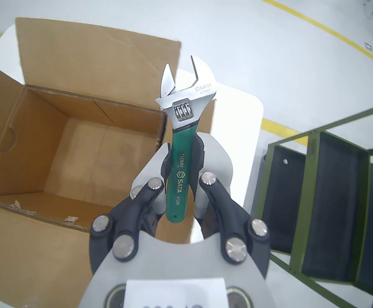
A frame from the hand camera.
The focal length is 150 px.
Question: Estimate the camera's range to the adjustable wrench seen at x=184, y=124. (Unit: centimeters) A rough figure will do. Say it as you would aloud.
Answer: Eleven centimetres

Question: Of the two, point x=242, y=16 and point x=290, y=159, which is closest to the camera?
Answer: Point x=290, y=159

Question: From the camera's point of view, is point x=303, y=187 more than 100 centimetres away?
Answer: No

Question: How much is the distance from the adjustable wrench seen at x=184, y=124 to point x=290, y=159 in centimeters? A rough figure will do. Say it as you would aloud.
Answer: One hundred sixteen centimetres

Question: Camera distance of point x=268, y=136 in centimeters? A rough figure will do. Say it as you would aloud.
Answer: One hundred seventeen centimetres

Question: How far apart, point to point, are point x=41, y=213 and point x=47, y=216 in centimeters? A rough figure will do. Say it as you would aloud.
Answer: Two centimetres

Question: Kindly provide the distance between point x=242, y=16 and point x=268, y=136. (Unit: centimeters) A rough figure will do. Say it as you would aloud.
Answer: One hundred twenty-five centimetres

